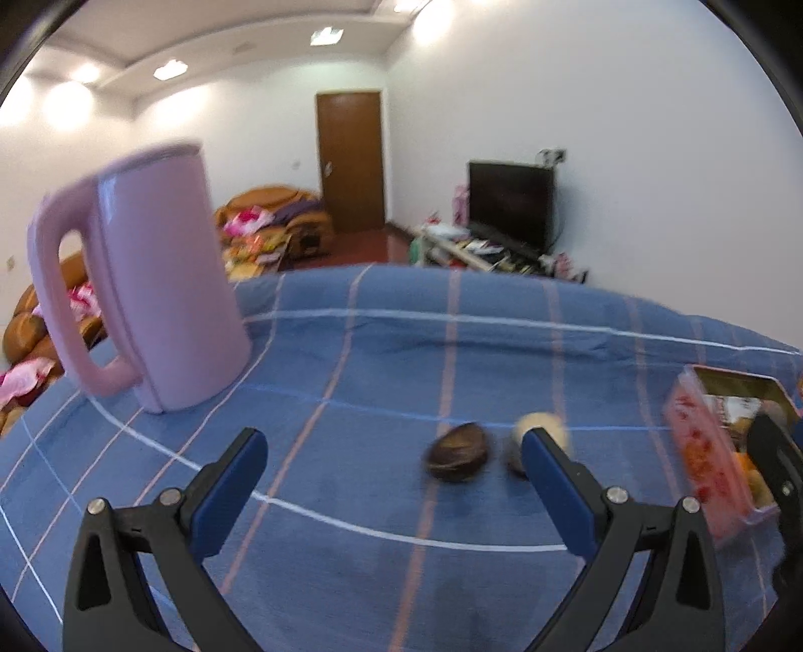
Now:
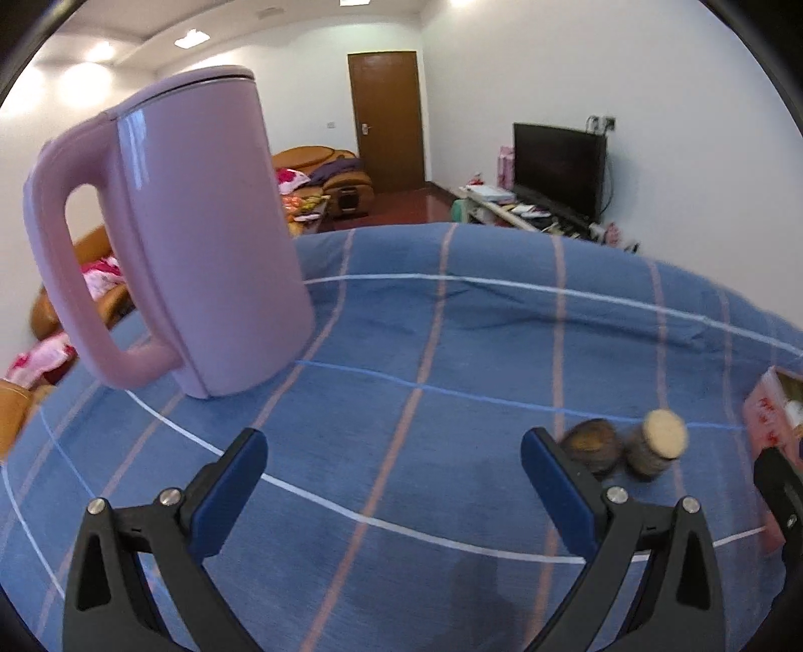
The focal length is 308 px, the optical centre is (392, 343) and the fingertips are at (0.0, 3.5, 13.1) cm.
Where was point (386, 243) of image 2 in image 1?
[308, 285]
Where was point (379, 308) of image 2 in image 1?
[300, 340]
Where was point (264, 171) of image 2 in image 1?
[208, 228]
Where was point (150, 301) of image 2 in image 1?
[119, 328]
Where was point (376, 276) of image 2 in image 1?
[299, 313]
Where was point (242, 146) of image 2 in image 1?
[192, 210]
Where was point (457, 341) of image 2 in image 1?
[361, 364]
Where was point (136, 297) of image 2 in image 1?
[108, 325]
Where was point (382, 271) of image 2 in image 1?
[304, 308]
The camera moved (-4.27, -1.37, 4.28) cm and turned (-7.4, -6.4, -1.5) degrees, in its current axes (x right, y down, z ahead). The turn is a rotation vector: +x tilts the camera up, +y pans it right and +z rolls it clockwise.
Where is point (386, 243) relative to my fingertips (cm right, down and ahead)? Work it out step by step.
In image 1: (308, 285)
Lens distortion: too large to triangulate
Depth ~ 25.0 cm
Right of the camera ~ -0.5 cm
Down from the camera ~ -8.4 cm
From the fingertips = (right, down, depth) - fingertips = (-0.5, -8.4, 25.0) - (0.0, 3.5, 13.1) = (-0.5, -11.9, 11.9) cm
Between the fingers? no
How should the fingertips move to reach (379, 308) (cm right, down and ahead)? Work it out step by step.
In image 1: (300, 340)
Lens distortion: small
Corrected for the turn = (300, 340) rotated by (7.4, 6.4, 1.5) degrees = (336, 299)
Disparity in x = 336 - 379 = -43 px
Pixels from centre = 336 - 392 = -56 px
Depth = (focal length * move right - pixels from centre * move ahead) / disparity = (308 * (-4.27) - (-56) * 4.28) / (-43) = (-1315.16 - (-239.68)) / (-43) = -1075.48 / (-43) = 25.0 cm
Right of the camera = (x - centre x) * depth / focal length = (379 - 392) * 25.0 / 308 = -1.1 cm
Down from the camera = (y - centre y) * depth / focal length = (308 - 343) * 25.0 / 308 = -2.8 cm
From the fingertips = (right, down, depth) - fingertips = (-1.1, -2.8, 25.0) - (0.0, 3.5, 13.1) = (-1.1, -6.3, 11.9) cm
Between the fingers? no
